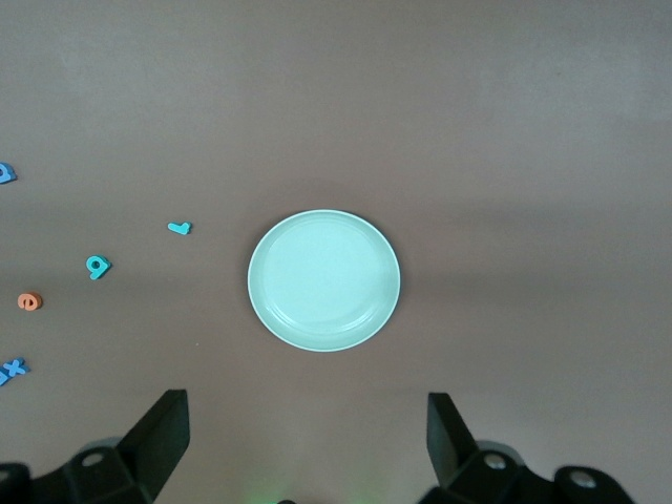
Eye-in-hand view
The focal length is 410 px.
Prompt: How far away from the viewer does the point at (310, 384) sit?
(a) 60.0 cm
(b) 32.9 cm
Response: a

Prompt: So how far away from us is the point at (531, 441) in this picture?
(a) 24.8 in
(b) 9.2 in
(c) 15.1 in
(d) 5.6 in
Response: a

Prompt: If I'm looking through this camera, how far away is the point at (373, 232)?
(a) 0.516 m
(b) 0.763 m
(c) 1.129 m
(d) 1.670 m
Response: a

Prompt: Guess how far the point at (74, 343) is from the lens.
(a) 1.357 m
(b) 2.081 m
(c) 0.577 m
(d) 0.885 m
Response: c

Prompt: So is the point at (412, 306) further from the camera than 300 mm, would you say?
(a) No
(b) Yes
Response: b

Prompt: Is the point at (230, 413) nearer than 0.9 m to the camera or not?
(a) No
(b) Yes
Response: b

